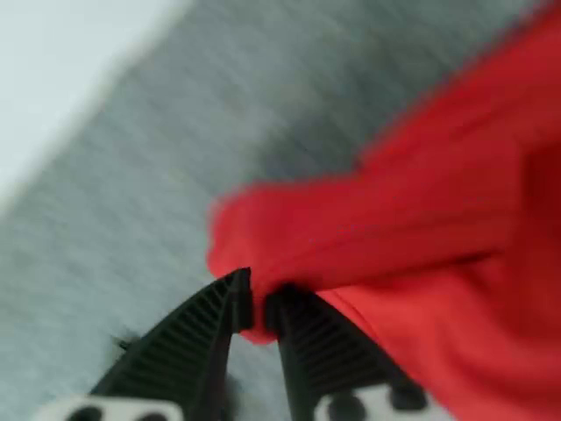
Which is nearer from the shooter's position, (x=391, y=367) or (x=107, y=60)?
(x=391, y=367)

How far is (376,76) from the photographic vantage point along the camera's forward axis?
0.752ft

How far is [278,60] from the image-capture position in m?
0.255

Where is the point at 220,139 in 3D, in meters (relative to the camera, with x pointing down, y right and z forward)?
(-0.050, -0.040, 0.270)

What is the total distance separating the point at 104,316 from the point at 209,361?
25.5cm

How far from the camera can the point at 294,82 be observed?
0.250m

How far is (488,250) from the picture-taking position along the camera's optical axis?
7.53 inches

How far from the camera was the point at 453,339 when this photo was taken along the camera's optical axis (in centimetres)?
19.8

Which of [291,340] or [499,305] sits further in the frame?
[499,305]

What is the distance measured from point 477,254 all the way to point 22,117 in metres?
0.317

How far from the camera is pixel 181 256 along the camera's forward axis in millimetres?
281

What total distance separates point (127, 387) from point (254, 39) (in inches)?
9.27

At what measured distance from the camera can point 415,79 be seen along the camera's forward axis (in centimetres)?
22.1

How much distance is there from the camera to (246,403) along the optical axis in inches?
10.33

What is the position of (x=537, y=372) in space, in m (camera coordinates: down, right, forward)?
(0.074, 0.119, 0.181)

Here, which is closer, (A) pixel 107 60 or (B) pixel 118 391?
(B) pixel 118 391

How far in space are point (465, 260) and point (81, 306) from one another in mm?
283

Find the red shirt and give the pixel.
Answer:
(368, 228)
